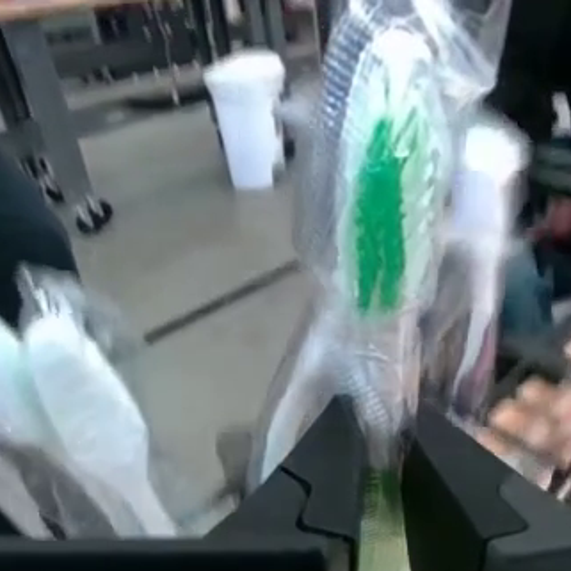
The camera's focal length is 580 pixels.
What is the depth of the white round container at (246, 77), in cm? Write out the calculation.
True span ≈ 67.7 cm
Edges: (244, 50), (244, 189)
Span in the image = 189 - 50 = 139 px
Depth = focal length × true span / span in the image = 580 × 67.7 / 139 = 282.5 cm
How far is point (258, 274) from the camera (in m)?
2.235
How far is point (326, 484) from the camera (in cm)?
7.0
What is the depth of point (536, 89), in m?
1.161
